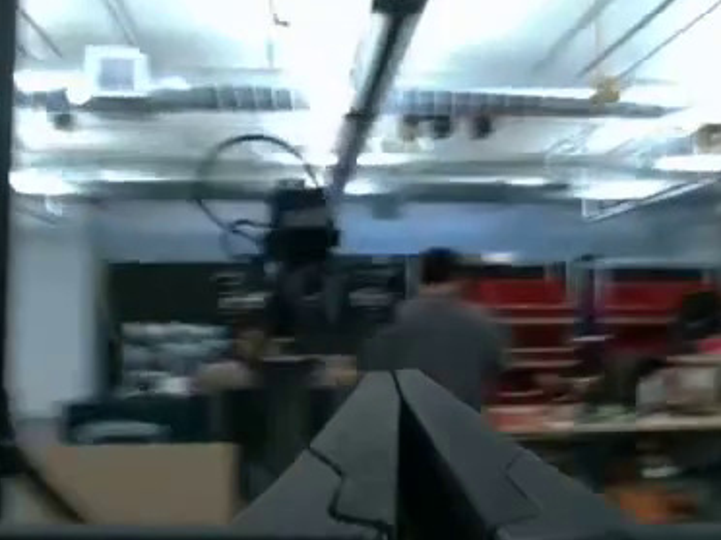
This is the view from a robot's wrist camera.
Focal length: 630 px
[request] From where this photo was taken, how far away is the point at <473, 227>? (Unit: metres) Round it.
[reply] 4.27
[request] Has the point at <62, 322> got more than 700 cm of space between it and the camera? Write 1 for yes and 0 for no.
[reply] 0
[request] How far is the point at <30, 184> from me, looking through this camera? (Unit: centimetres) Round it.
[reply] 373
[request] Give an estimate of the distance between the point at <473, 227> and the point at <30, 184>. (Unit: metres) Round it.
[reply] 2.84
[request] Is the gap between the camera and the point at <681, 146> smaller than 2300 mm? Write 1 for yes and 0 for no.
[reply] 0
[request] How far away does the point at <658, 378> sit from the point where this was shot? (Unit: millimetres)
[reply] 3569
